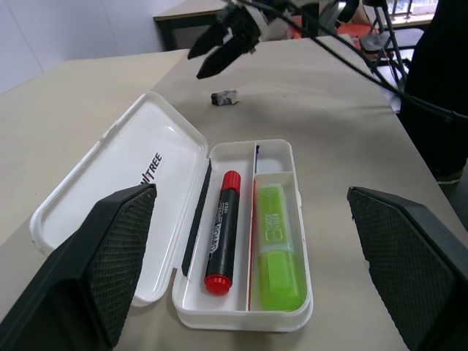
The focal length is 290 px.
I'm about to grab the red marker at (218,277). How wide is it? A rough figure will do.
18 millimetres
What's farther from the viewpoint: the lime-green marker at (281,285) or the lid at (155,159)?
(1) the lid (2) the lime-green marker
(1) the lid
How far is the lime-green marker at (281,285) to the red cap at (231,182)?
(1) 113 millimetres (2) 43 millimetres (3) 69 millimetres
(1) 113 millimetres
